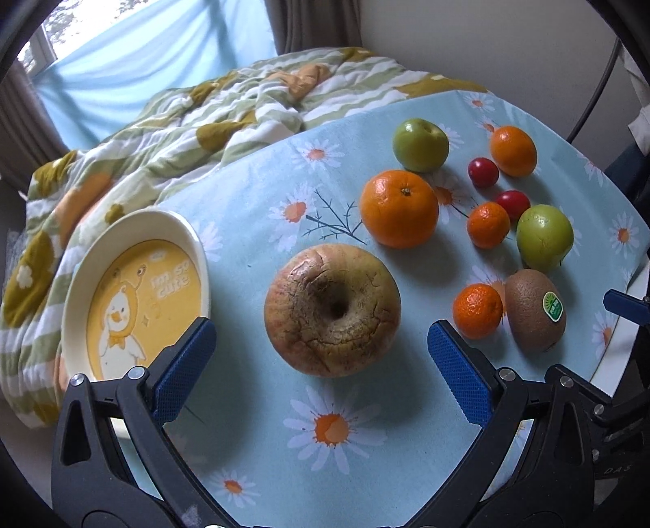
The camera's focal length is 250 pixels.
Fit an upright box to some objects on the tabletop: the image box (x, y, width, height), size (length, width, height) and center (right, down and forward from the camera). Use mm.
1. large orange: [359, 170, 79, 79], [53, 45, 44], [52, -33, 171] mm
2. large orange: [466, 202, 44, 47], [34, 28, 33], [126, -24, 165] mm

